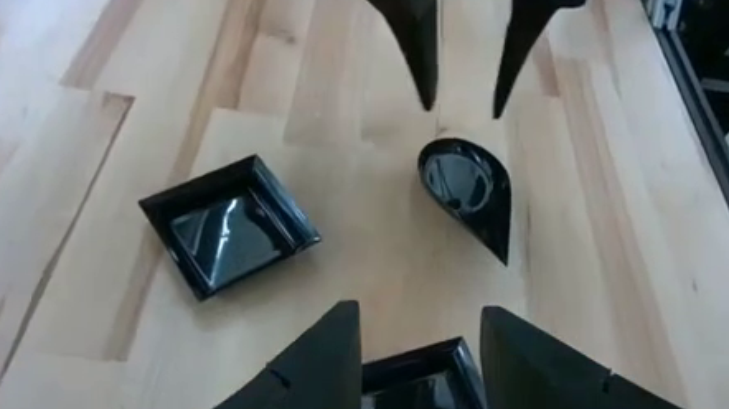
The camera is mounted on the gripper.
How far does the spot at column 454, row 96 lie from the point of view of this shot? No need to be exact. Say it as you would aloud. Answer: Three hundred sixty-one millimetres
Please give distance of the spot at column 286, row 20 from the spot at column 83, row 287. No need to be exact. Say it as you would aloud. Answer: Two hundred thirty-three millimetres
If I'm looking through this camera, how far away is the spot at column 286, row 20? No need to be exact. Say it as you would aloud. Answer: Three hundred eighty-five millimetres
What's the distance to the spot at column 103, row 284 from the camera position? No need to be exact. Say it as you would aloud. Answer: Two hundred forty millimetres
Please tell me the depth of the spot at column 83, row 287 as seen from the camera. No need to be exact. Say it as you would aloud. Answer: Two hundred thirty-eight millimetres
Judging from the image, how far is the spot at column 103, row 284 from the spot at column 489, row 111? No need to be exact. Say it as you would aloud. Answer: Two hundred fifty-one millimetres
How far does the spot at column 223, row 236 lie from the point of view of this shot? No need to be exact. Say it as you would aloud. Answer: Two hundred fifty-three millimetres
